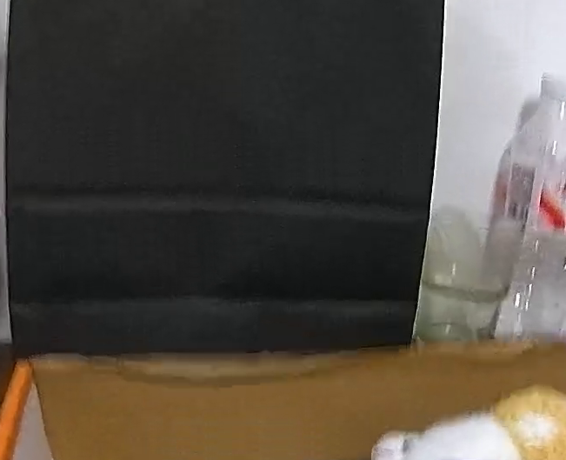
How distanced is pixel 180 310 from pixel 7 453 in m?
0.187

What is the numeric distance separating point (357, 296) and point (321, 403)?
11.0 cm

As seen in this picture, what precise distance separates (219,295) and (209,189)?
0.066 metres

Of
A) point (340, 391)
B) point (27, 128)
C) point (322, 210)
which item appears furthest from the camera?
point (322, 210)

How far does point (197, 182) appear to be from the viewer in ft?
1.238

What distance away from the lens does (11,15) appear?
0.336m

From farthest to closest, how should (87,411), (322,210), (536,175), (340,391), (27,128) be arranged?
(536,175) > (322,210) > (27,128) > (340,391) > (87,411)

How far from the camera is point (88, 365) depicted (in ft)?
0.932

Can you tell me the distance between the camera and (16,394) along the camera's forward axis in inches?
9.60

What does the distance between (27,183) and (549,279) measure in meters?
0.404

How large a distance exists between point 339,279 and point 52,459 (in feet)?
0.668

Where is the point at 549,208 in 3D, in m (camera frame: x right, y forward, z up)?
(0.210, 0.486, 0.024)

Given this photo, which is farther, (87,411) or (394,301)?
(394,301)

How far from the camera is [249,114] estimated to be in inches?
14.76

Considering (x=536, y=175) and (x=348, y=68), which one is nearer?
(x=348, y=68)

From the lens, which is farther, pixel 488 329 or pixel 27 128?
pixel 488 329

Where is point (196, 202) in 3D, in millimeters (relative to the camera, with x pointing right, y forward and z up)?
(-50, 379, 17)

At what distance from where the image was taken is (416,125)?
387 millimetres

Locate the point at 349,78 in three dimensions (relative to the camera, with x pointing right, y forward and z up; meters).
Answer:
(0.040, 0.378, 0.090)

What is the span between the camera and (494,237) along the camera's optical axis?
1.714 feet

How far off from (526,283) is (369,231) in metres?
0.187

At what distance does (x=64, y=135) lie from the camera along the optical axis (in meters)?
0.356

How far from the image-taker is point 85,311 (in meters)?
0.377
